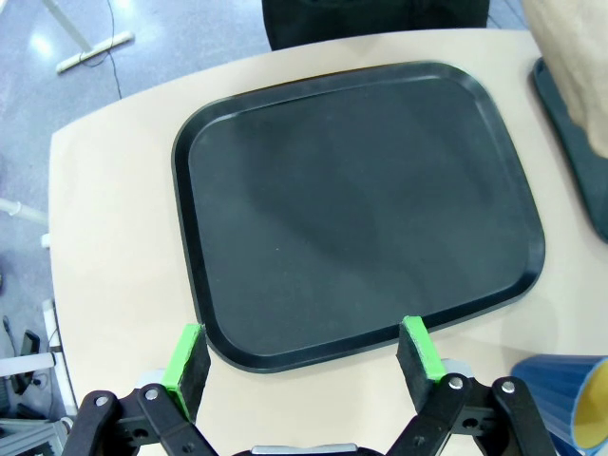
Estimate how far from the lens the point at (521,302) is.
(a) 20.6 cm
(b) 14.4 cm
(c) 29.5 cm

c

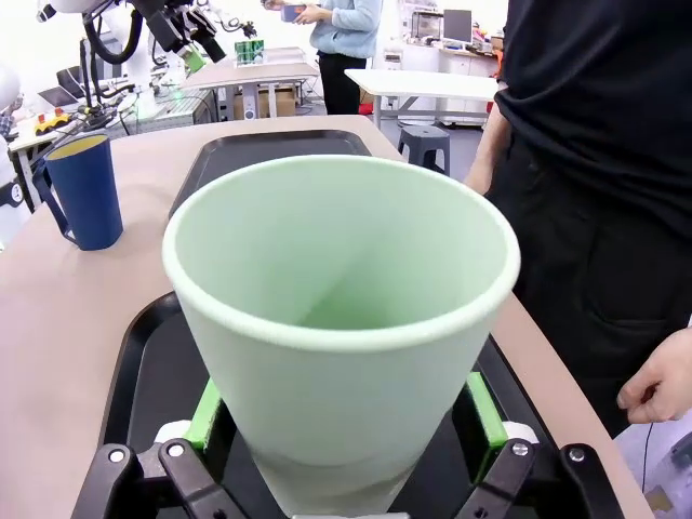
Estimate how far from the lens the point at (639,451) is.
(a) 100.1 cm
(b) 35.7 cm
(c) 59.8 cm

a

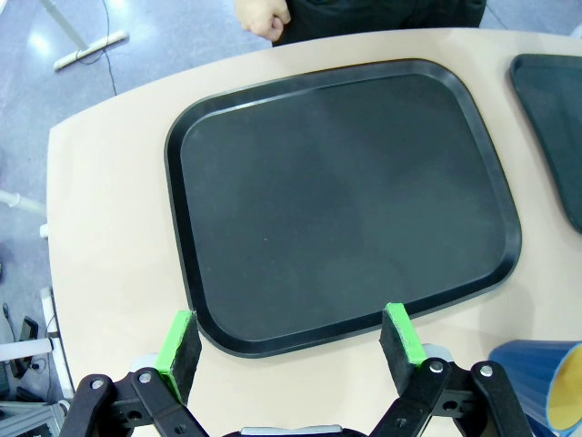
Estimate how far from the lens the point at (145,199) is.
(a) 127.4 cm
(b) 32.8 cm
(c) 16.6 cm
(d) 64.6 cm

b

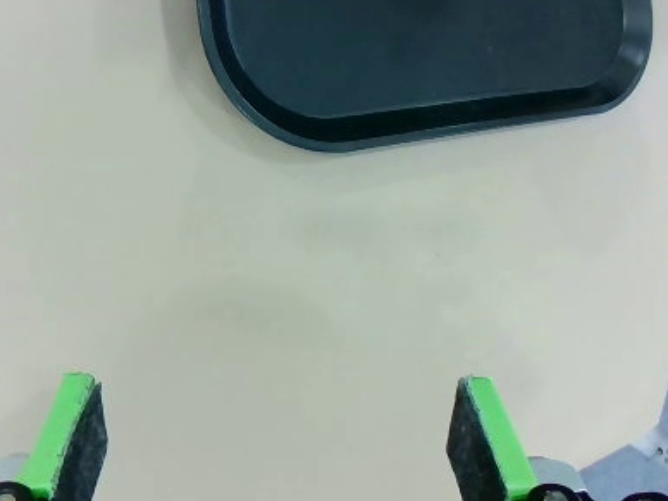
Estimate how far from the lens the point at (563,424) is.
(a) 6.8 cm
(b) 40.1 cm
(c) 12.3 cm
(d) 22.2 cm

b

